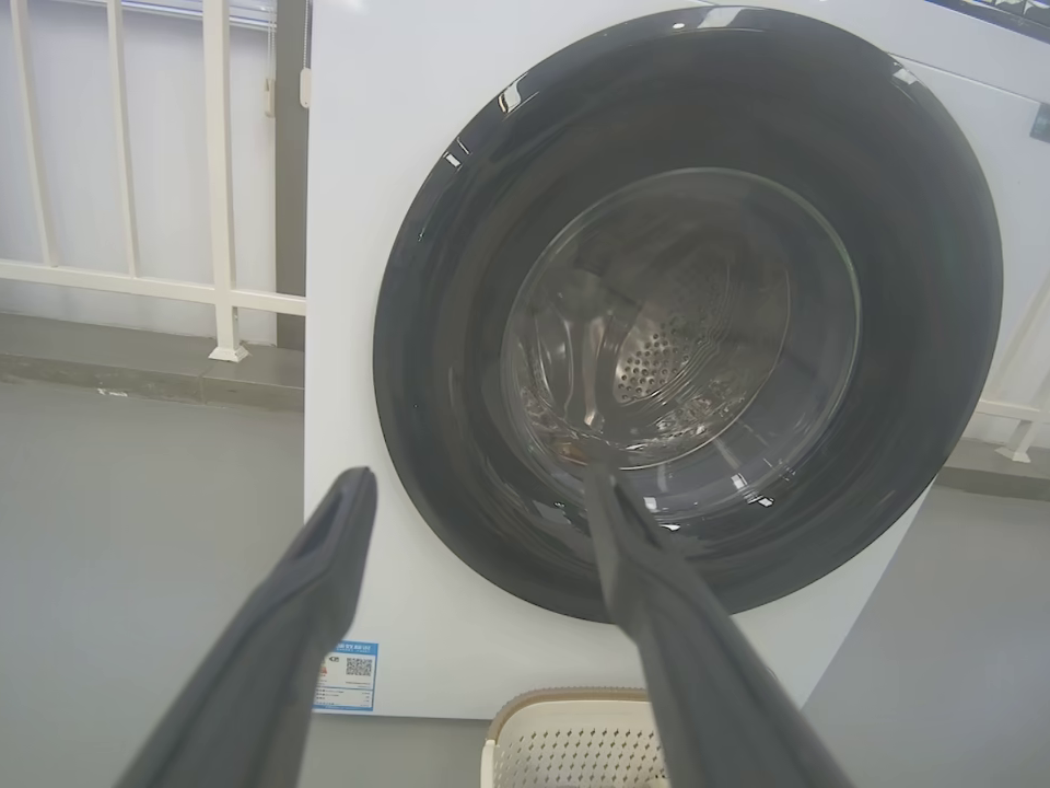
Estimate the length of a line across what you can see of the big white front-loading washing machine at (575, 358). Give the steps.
Real span: about 52.9 cm
Edge pixels: (307, 358), (990, 358)
Apparent span = 990 - 307 = 683 px
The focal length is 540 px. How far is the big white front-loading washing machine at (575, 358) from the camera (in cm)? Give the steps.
Distance from the camera = focal length * real span / apparent span = 540 * 52.9 / 683 = 41.8 cm
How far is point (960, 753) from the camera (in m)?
0.68
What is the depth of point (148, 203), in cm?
118.5
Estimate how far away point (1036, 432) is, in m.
1.57
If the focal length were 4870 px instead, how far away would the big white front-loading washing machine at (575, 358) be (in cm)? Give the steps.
Distance from the camera = focal length * real span / apparent span = 4870 * 52.9 / 683 = 377.2 cm
